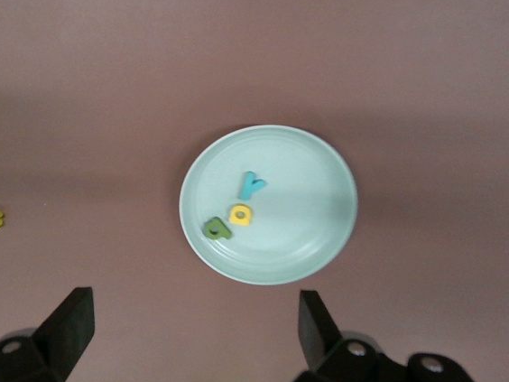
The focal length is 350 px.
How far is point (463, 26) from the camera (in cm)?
34.4
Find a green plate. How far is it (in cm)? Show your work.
Position in the image: (301, 225)
Opposite edges: (180, 204), (356, 204)
Span in the image = 356 - 180 = 176 px
Physical span: about 19.8 cm
Depth = focal length * physical span / span in the image = 350 * 19.8 / 176 = 39.4 cm
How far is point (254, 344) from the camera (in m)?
0.493
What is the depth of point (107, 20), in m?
0.362
